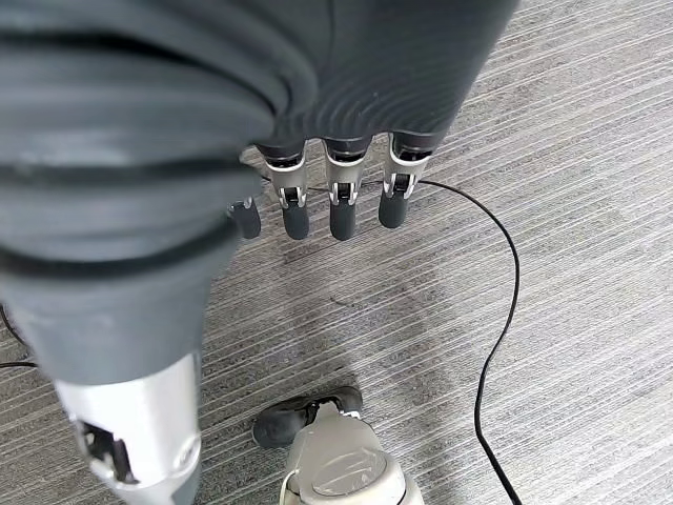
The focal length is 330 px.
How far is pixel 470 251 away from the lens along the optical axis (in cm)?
57.9

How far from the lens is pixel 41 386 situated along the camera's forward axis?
0.550 m

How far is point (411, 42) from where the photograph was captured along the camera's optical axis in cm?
5.4

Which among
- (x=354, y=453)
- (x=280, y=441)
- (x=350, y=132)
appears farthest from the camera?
(x=280, y=441)

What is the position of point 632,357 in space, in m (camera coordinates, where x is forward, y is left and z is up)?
(0.551, -0.522, -0.147)

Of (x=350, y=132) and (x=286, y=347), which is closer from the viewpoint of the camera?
(x=350, y=132)

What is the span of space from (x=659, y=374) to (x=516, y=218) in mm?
348

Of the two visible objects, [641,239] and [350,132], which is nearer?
[350,132]

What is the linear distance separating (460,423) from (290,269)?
14.99 inches

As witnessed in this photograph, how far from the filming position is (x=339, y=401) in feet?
1.739

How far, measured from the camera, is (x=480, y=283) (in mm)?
572

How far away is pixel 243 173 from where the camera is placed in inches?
2.11

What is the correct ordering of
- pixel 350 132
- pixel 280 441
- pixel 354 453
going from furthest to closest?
pixel 280 441, pixel 354 453, pixel 350 132

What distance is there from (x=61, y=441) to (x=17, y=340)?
0.605 feet

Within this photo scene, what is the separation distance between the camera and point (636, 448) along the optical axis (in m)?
0.534

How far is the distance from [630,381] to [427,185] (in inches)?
18.46

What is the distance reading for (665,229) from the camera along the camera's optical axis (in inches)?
22.60

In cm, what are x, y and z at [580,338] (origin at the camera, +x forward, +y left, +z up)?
(55.7, -43.8, -11.6)

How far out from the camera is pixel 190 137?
0.141ft

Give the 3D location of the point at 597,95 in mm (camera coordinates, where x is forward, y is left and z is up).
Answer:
(608, -513, 322)

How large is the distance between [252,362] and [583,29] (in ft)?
2.869

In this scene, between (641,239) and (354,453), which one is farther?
(641,239)

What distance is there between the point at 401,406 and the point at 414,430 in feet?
0.144
